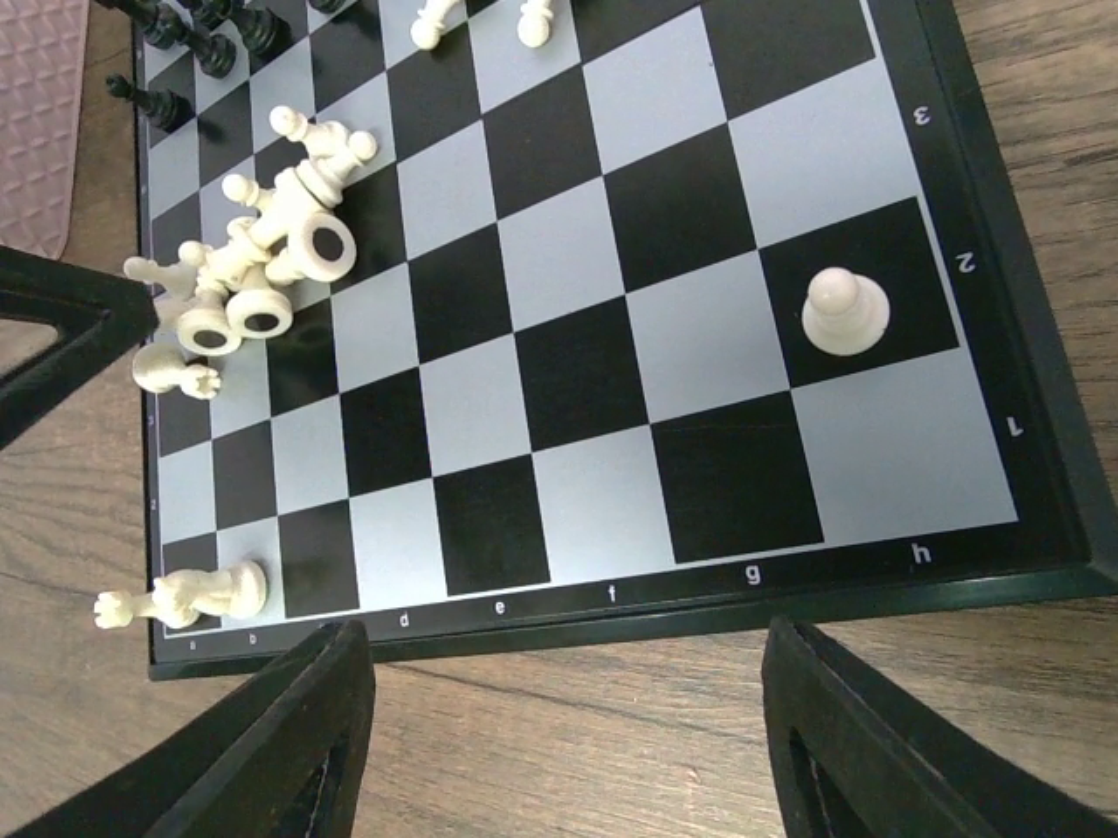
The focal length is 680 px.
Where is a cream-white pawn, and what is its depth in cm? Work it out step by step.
Location: (161, 370)
Opposite edges: (132, 365), (219, 376)
Apparent span = sqrt((219 - 132)^2 + (376 - 365)^2) = 88 px
True span: about 3.0 cm
Depth = focal length * true span / apparent span = 680 * 3.0 / 88 = 23.2 cm
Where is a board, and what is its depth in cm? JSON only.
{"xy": [561, 423], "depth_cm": 16.7}
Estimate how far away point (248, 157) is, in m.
0.241
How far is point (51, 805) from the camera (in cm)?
29.0
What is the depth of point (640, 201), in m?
0.162
